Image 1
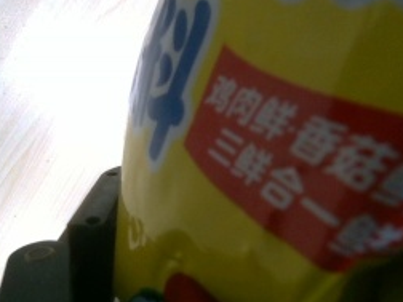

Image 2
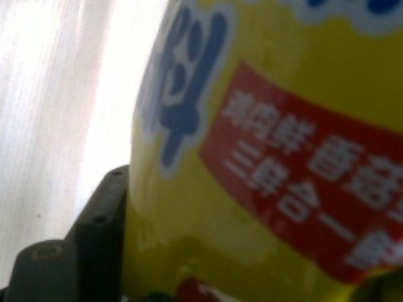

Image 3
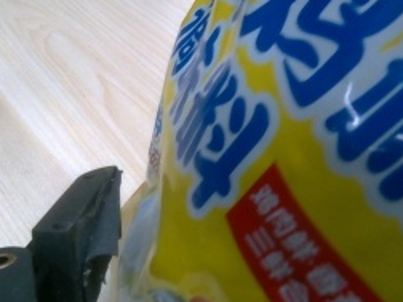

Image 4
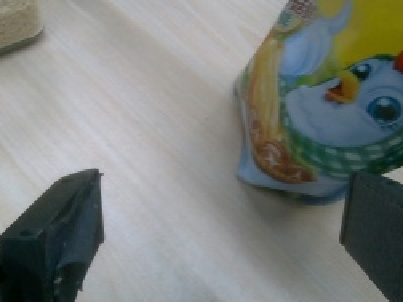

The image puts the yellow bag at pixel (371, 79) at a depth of 11.2 centimeters.
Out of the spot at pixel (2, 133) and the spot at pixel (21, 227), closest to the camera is the spot at pixel (21, 227).
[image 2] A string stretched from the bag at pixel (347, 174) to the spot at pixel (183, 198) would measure 2.8 centimeters.
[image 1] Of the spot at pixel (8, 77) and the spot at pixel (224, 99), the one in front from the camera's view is the spot at pixel (224, 99).
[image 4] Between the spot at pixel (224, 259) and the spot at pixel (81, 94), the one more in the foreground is the spot at pixel (224, 259).
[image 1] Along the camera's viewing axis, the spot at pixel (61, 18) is 20.9 centimeters out.
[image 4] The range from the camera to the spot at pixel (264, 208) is 17.9 centimeters.
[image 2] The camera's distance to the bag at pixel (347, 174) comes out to 4.9 centimeters.
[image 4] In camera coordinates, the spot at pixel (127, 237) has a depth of 15.4 centimeters.
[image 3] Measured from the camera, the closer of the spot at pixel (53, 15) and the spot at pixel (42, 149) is the spot at pixel (42, 149).
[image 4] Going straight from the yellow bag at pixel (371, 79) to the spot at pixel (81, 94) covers 14.5 centimeters.
